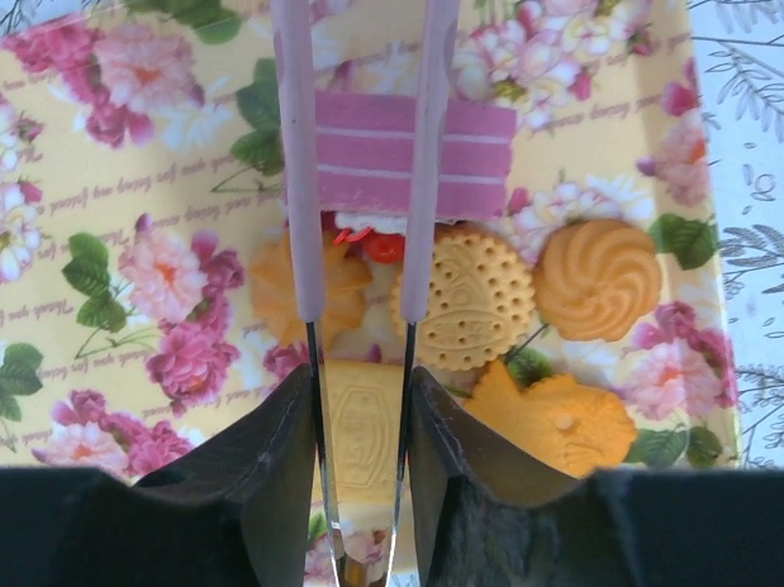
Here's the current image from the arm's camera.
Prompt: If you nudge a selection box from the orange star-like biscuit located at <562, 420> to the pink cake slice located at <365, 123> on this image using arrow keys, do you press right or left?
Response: left

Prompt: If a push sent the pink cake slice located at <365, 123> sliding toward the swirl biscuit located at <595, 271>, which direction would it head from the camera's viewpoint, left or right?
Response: right

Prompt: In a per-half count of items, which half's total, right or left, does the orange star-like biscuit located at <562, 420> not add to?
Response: left

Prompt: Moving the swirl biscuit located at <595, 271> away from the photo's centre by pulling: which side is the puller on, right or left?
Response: right

